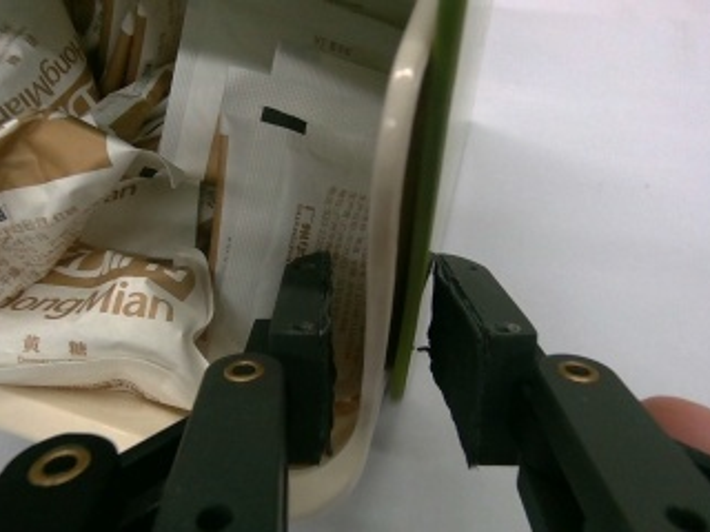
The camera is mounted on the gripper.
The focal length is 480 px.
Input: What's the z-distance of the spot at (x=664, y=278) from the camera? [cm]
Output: Approximately 15.8 cm.
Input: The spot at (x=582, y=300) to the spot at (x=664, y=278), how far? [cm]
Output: Approximately 2.9 cm.
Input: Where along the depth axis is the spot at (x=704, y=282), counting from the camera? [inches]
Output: Approximately 6.2 in.
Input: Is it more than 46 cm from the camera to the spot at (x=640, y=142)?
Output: No.
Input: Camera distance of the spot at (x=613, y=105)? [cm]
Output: Approximately 20.5 cm.
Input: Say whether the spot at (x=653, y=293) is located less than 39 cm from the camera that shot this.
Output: Yes.
